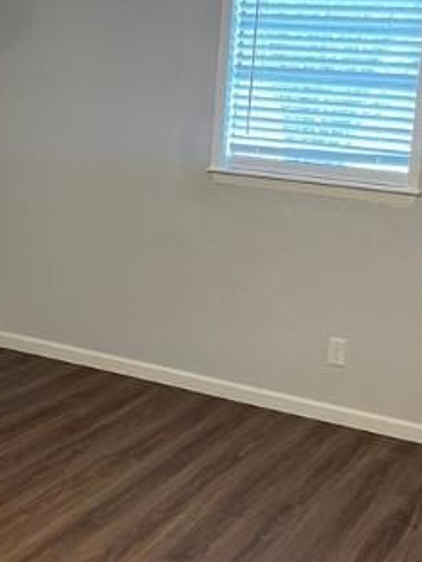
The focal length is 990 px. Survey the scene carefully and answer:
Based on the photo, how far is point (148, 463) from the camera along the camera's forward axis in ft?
13.0

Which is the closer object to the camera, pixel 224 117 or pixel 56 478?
pixel 56 478

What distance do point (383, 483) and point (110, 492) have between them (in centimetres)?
108

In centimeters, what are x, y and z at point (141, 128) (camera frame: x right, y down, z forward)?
(-34, -73, 473)

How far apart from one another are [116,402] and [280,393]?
766mm

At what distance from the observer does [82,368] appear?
5.03 meters

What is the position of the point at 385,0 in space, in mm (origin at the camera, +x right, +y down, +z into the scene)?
(725, -1175, 4163)

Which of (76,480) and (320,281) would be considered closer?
(76,480)

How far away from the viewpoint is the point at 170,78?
4622 mm

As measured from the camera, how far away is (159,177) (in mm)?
4734

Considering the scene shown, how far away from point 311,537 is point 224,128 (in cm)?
196

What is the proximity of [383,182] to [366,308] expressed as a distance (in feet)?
1.83

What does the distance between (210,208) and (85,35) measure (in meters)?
1.06

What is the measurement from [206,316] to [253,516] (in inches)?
53.7

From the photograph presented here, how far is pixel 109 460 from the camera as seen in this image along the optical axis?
3948 millimetres

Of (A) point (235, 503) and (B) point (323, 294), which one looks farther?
(B) point (323, 294)

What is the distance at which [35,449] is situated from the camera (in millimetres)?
3994

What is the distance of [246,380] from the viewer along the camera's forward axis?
472 cm

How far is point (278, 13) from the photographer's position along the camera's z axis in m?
4.38

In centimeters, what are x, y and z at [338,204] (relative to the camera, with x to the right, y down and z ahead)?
(55, -34, 437)

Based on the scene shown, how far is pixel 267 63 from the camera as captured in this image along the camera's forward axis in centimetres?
443
